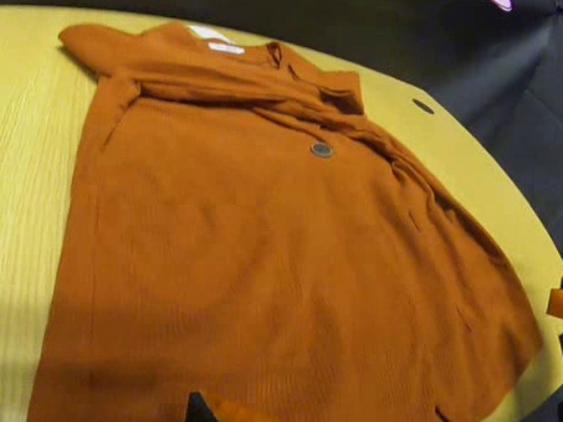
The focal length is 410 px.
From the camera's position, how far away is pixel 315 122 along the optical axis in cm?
41.5

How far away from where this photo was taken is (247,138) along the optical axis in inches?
13.61

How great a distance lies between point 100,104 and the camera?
294 mm

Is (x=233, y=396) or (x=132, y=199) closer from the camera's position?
(x=233, y=396)

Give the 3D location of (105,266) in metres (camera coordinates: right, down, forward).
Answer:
(-0.090, 0.033, 0.188)

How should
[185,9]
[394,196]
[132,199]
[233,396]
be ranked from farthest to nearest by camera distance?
[185,9]
[394,196]
[132,199]
[233,396]

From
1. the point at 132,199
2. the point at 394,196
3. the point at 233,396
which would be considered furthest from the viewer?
the point at 394,196

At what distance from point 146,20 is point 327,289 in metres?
0.55

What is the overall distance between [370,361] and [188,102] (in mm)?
290

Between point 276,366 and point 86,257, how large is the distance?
0.12m

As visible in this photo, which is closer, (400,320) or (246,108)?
(400,320)

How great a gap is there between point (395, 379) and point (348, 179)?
19.4 centimetres

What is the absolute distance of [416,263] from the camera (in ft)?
0.99

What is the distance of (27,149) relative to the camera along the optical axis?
0.748 ft

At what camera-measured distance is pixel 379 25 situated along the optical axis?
70.1cm

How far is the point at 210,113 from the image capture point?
35.8 cm

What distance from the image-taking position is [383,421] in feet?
0.64

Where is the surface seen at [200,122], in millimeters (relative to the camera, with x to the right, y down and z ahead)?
(-67, -89, 339)

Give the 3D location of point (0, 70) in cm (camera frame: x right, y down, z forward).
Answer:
(-25.7, -17.1, 29.9)

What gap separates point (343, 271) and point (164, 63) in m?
0.27

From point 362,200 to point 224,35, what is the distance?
43.8 centimetres

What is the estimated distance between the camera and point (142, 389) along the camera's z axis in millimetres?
150

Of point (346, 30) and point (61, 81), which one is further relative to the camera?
point (346, 30)
